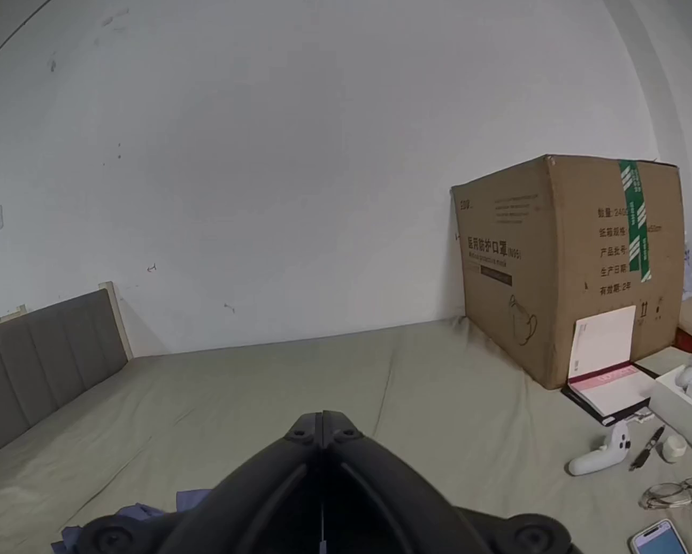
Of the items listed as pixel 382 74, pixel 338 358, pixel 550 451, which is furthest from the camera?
pixel 382 74

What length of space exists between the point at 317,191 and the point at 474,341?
747 mm

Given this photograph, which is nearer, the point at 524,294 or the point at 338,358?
the point at 524,294

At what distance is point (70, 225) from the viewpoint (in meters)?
1.086

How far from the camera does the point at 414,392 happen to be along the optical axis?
26.12 inches

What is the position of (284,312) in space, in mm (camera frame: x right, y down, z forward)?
(-239, 136, 1153)

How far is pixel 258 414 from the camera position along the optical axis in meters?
0.647

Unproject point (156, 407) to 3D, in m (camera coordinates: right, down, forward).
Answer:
(-0.536, 0.371, 0.698)

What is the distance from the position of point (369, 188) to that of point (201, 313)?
2.744 ft

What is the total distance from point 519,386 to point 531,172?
0.468 m

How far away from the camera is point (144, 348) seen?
118.2cm

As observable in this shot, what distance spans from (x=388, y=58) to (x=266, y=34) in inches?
20.28

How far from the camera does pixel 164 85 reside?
999mm

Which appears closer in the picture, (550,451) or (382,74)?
(550,451)

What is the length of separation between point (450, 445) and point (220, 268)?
1008mm

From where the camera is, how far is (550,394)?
0.533 meters

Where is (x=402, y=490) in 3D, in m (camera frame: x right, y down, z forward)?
(0.015, 0.052, 0.062)

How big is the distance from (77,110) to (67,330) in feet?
3.759

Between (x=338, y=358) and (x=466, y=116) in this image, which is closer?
(x=338, y=358)

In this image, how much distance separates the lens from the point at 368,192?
1.089 metres

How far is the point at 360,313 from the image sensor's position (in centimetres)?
115.5

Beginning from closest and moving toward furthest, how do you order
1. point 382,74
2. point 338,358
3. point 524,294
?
point 524,294 → point 338,358 → point 382,74

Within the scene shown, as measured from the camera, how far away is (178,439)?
549 millimetres
